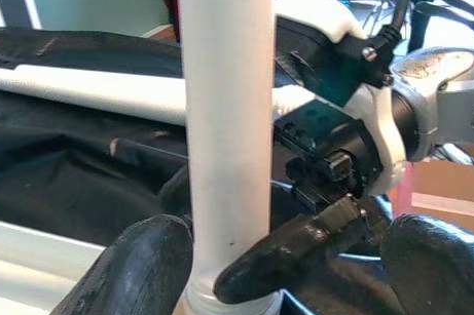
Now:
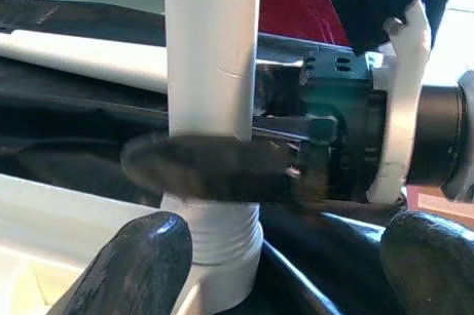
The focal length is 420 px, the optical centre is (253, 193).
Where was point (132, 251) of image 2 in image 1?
on the gripper
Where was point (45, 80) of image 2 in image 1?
[50, 112]
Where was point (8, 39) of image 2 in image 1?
[15, 75]
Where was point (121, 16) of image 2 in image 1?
[117, 43]
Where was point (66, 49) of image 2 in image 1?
[68, 82]
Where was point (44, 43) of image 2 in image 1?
[47, 77]
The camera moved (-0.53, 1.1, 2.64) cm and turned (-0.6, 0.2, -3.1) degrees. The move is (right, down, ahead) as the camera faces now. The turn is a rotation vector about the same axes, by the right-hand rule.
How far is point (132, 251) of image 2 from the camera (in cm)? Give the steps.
In image 1: it moves with the camera, so can't triangulate
Estimated depth: about 7.5 cm
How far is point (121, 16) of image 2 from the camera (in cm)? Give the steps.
In image 1: (117, 43)
Lens distortion: small
With the camera's turn undone = (117, 43) rotated by (0.6, -0.2, 3.1) degrees = (123, 31)
Shift in y = 31 - 16 = 15 px
Pixels from centre = 31 - 193 = -162 px
Depth = (focal length * move down - pixels from centre * move ahead) / shift = (420 * 1.1 - (-162) * 2.64) / 15 = (462 - (-427.68)) / 15 = 889.68 / 15 = 59.3 cm
